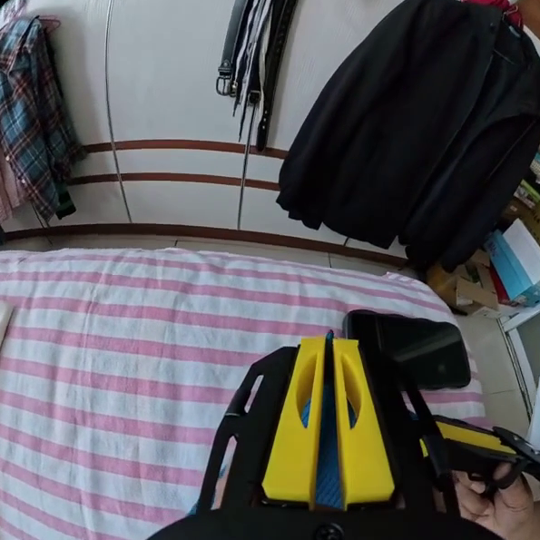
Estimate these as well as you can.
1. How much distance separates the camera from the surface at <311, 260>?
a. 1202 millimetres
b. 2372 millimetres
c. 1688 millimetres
c. 1688 millimetres
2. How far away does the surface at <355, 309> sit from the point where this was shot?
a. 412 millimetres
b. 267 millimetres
a. 412 millimetres
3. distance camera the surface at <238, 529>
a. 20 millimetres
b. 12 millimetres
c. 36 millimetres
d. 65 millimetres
c. 36 millimetres
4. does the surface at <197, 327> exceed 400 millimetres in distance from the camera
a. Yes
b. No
b. No
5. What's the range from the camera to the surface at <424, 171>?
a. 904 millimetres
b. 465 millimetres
a. 904 millimetres
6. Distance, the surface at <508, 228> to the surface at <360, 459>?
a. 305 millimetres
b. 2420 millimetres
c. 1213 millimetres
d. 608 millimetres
b. 2420 millimetres
